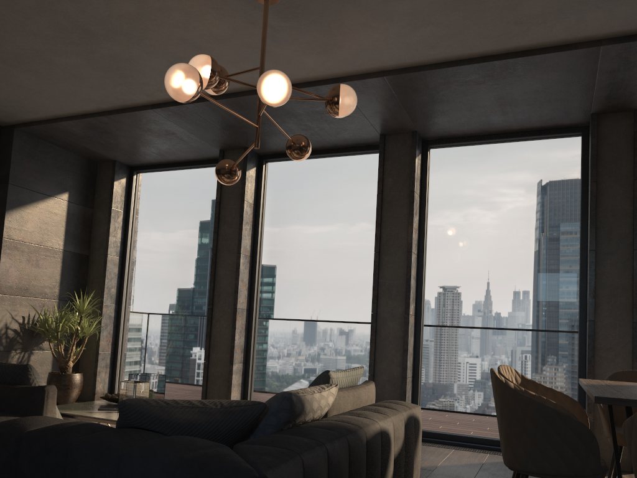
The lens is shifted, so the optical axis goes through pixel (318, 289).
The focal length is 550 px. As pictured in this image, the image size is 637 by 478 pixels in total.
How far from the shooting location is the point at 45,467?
173 centimetres

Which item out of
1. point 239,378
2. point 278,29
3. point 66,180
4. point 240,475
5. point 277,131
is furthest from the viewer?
point 66,180

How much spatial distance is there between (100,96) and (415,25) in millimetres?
3045

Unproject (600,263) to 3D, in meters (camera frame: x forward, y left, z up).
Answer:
(4.67, -2.40, 0.22)

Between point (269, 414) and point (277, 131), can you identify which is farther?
point (277, 131)

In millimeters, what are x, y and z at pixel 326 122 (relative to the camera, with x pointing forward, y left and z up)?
(5323, -81, 1612)

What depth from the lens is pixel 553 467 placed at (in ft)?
7.75

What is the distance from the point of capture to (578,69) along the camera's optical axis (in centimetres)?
405

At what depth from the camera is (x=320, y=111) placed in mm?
5053

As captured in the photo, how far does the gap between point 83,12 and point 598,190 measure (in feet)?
14.0

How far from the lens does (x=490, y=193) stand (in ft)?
17.5

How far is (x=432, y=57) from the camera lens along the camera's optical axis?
4.09 m

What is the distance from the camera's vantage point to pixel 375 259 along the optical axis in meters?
5.43

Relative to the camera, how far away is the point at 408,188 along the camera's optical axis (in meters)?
5.40

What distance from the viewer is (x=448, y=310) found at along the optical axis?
5391 millimetres

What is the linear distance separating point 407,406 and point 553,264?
2.74m

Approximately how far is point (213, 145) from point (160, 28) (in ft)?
7.43

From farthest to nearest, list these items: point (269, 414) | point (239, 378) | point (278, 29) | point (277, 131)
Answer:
1. point (239, 378)
2. point (277, 131)
3. point (278, 29)
4. point (269, 414)

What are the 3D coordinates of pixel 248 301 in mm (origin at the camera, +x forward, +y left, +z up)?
(6210, 791, -137)

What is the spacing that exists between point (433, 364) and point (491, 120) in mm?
2359

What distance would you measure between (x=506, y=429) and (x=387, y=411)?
0.57 metres

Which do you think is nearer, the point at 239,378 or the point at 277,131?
the point at 277,131

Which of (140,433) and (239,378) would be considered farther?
(239,378)
